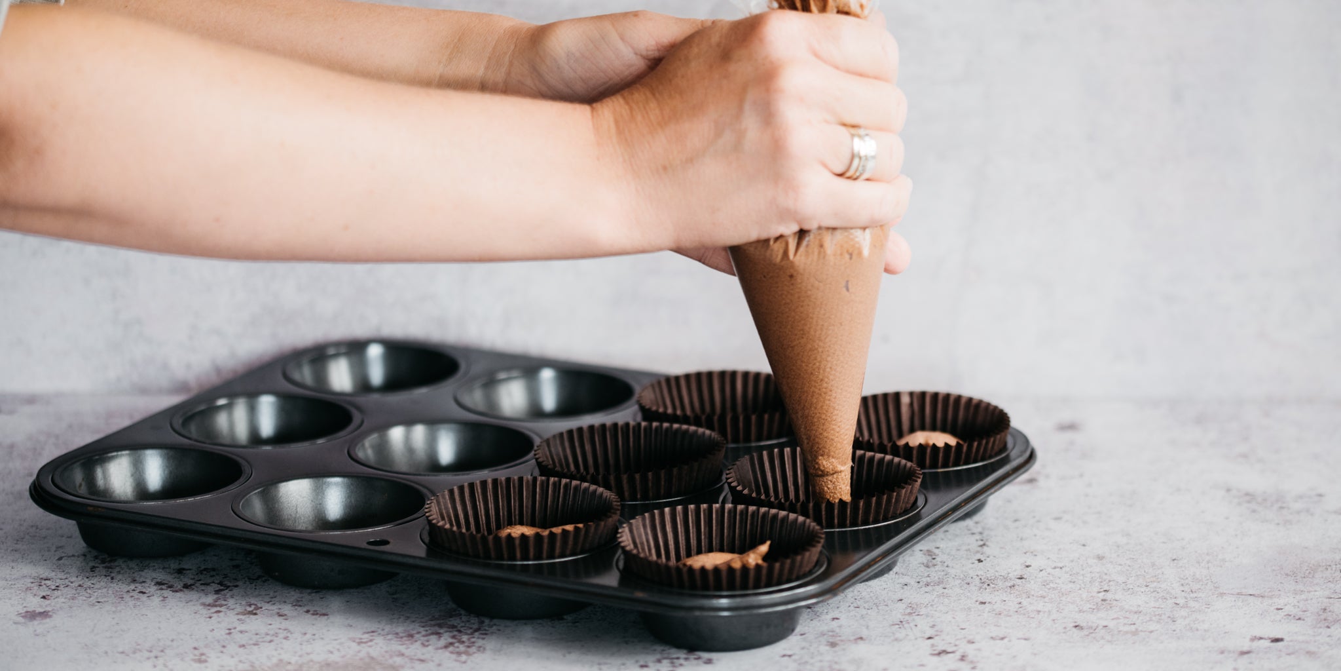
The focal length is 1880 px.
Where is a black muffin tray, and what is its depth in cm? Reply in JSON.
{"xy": [384, 460], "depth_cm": 75.7}
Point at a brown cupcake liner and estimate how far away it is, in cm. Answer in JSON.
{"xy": [719, 533], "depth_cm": 63.4}
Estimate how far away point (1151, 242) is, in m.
0.876
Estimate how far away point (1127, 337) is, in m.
0.890
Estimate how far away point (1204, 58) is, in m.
0.852
